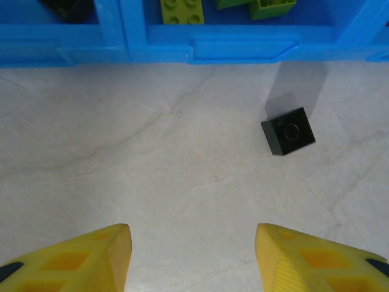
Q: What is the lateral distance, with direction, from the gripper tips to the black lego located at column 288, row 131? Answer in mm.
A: right 79
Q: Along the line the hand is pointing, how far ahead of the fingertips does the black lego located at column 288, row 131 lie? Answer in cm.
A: 11
